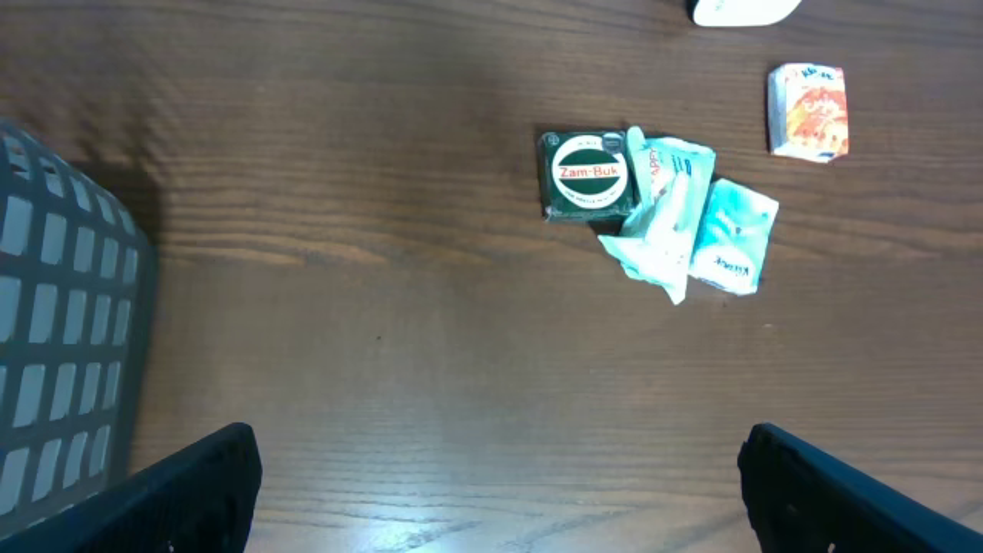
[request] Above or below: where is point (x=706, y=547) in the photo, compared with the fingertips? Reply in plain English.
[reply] Point (x=706, y=547) appears below the fingertips in the photo.
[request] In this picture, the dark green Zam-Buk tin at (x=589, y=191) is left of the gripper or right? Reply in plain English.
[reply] Right, judging by the image.
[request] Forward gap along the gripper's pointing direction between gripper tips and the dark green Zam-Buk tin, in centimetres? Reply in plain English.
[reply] Close to 28.1 cm.
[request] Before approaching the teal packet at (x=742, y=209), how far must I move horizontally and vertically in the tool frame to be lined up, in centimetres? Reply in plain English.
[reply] To line the gripper up with the teal packet at (x=742, y=209) in its own frame, it should move 18.2 cm to the right and 4.3 cm down.
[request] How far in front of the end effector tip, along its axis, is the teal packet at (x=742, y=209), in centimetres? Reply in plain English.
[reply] Approx. 27.9 cm.
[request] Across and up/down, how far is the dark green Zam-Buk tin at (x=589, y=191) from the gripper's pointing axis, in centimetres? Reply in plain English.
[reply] To line the gripper up with the dark green Zam-Buk tin at (x=589, y=191) in its own frame, it should move 6.8 cm to the right and 3.0 cm down.
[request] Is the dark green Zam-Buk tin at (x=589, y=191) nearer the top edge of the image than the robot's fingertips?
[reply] Yes.
